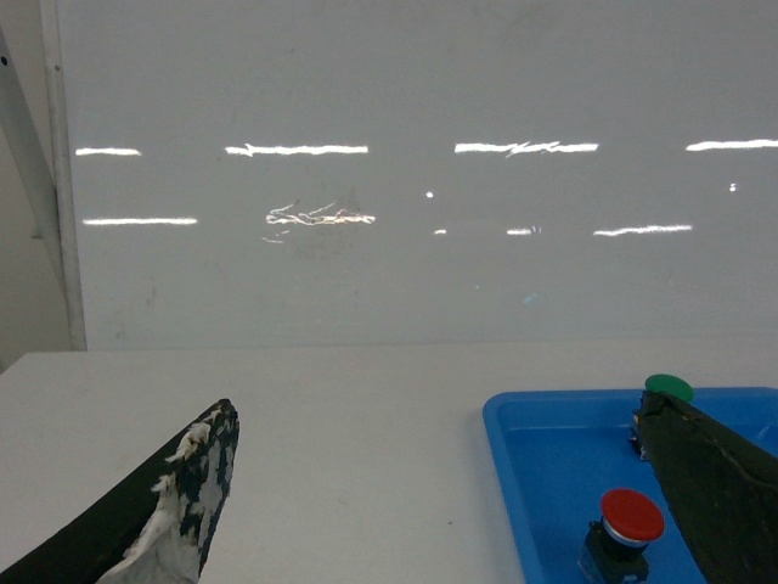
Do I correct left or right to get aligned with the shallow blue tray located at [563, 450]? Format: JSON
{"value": "right"}
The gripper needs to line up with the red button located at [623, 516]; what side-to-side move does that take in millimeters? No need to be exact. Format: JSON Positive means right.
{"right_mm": 134}
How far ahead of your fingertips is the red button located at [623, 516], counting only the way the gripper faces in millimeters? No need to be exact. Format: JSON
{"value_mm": 125}
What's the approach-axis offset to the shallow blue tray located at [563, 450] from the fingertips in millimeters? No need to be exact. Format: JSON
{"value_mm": 248}
